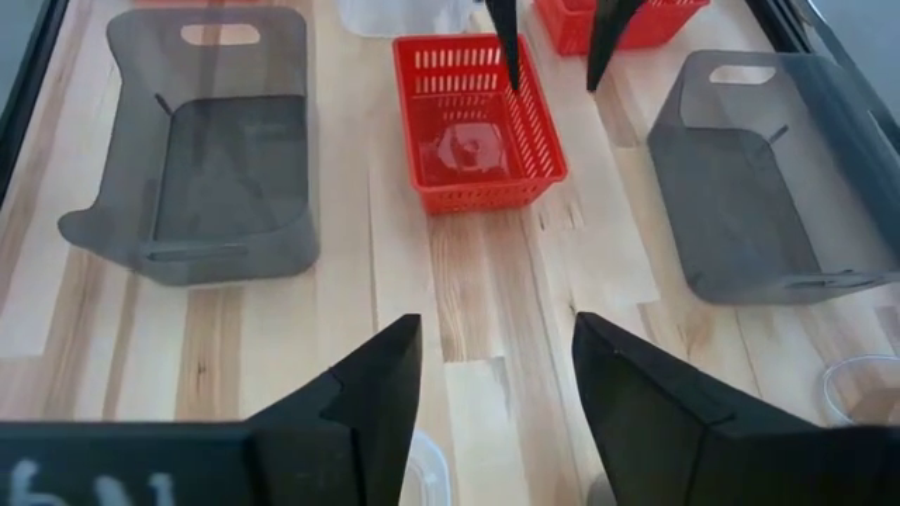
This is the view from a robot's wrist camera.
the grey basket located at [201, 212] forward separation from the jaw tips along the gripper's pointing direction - 10 inches
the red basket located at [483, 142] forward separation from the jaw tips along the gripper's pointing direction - 13 inches
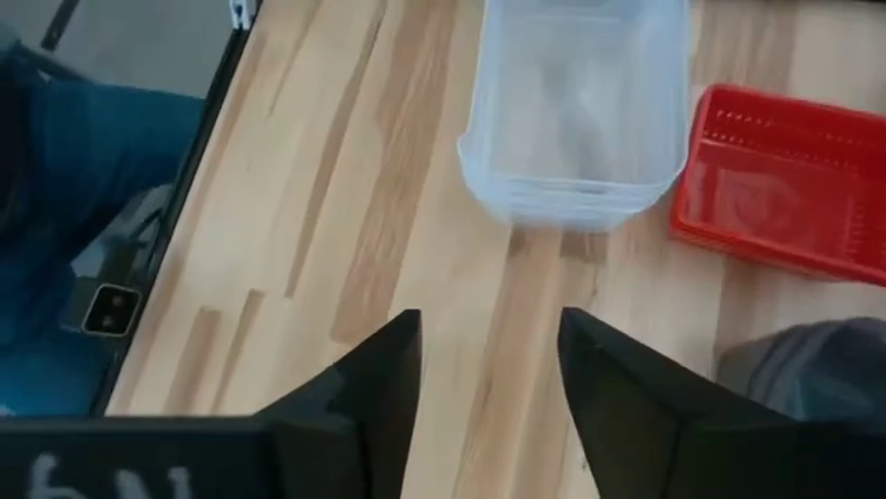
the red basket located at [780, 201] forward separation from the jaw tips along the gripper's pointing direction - 10 inches
